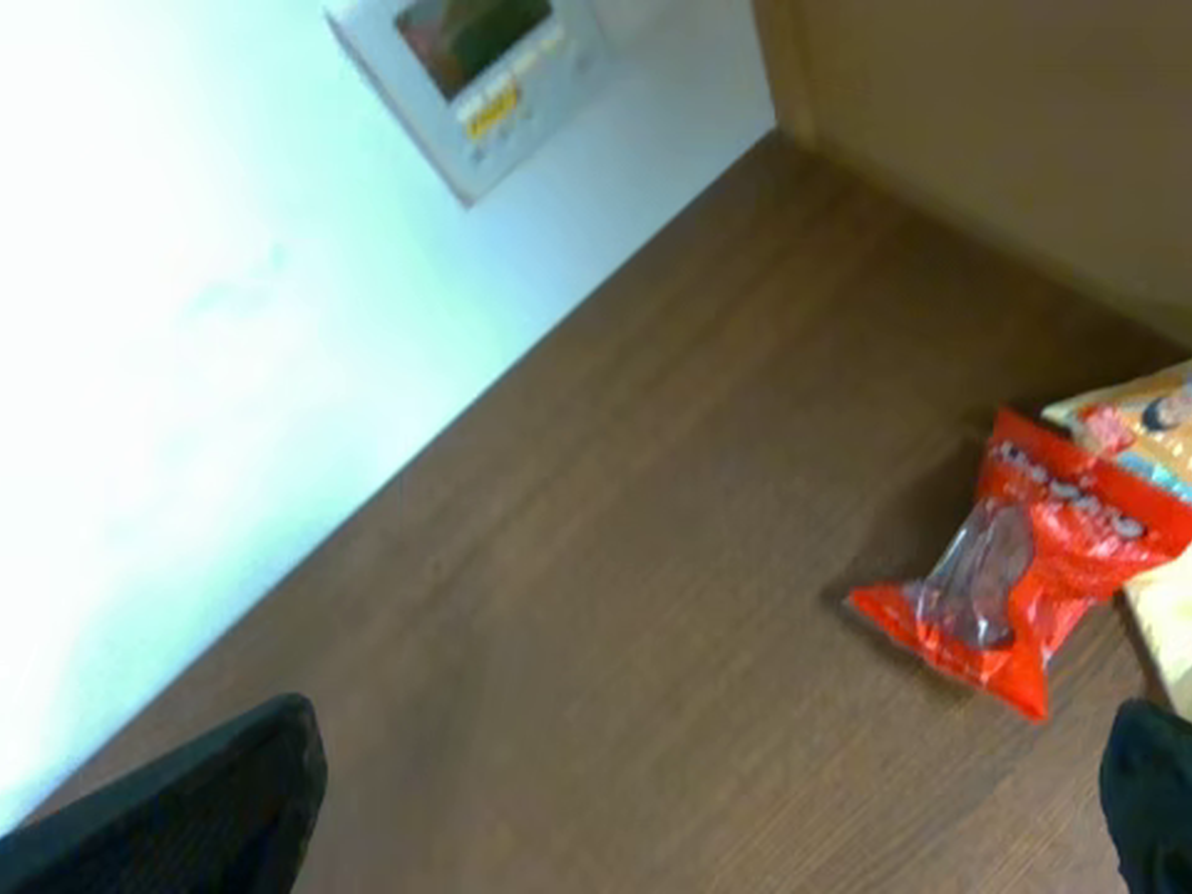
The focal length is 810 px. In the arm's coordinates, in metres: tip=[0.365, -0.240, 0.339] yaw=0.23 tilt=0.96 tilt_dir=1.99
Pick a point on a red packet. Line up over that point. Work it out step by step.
Red packet: at (1029, 569)
Spot straight below the gripper: (898, 853)
Error right in the picture ≈ 0.077 m
Error up in the picture ≈ 0.119 m
Picture right, in the arm's axes = (cos(yaw), sin(yaw)) = (cos(0.23), sin(0.23)) = (0.974, 0.228)
Picture up, in the arm's axes = (-sin(yaw), cos(yaw)) = (-0.228, 0.974)
Move = error right × picture right + error up × picture up = 0.077 × (0.974, 0.228) + 0.119 × (-0.228, 0.974) = (0.048, 0.133) m
New position = tip + move = (0.365, -0.240) + (0.048, 0.133) = (0.413, -0.107) m
Distance to move = √(0.048² + 0.133²) = 0.141 m
Already lined up (within 0.02 m)? 0.141 ≥ 0.02, so no
